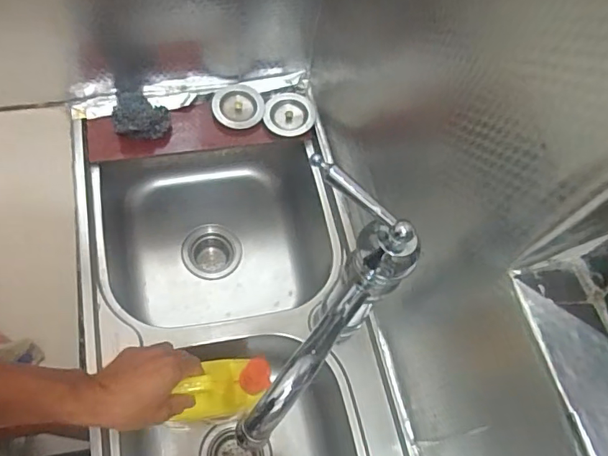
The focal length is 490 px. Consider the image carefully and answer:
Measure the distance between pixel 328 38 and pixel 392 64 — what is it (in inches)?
5.16

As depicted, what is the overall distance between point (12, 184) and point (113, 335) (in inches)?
12.92

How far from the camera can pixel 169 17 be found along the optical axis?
28.96 inches

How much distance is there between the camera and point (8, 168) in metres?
0.772

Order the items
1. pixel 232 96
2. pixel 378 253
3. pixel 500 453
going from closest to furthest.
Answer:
pixel 378 253 < pixel 500 453 < pixel 232 96

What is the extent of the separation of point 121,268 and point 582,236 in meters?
0.754

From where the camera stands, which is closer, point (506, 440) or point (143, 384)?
point (143, 384)

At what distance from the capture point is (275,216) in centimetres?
99.6

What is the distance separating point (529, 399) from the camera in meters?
0.672

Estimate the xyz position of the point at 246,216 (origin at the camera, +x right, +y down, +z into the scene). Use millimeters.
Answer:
(-119, -22, 990)

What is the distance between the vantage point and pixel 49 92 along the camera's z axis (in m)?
0.794

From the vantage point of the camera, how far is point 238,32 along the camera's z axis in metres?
0.801

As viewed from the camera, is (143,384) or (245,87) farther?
(245,87)

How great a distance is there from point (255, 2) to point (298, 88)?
7.06 inches

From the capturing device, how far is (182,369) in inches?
20.24

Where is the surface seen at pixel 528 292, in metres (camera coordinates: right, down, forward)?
(0.177, 0.053, 0.412)

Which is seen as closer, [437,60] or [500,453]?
[500,453]

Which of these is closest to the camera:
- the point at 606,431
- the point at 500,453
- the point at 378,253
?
the point at 606,431

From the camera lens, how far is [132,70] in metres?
0.810

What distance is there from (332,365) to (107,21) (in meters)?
0.599

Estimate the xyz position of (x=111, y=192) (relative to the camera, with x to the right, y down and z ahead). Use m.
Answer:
(-0.380, -0.071, 0.941)

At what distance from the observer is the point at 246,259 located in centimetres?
94.1

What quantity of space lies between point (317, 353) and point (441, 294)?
1.048 feet
